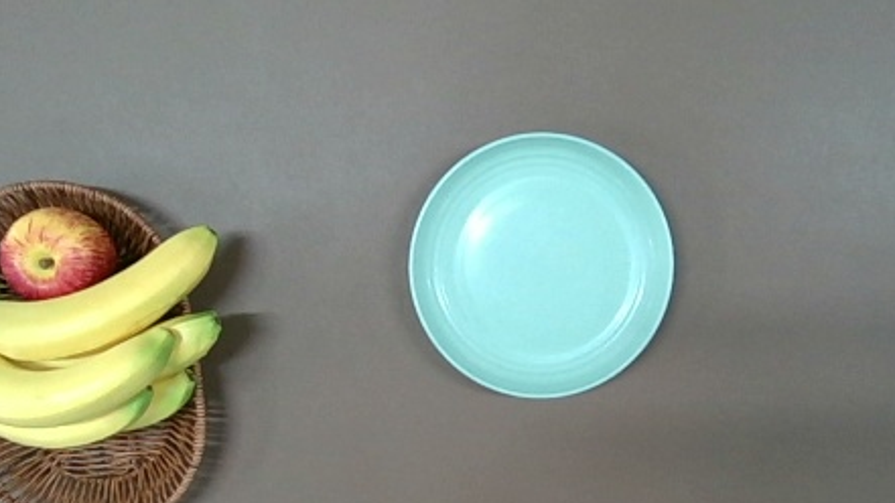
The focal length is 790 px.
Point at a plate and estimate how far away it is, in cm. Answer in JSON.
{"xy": [540, 256], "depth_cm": 61.0}
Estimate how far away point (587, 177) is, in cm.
59.5
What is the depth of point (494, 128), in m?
0.60
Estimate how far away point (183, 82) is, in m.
0.60
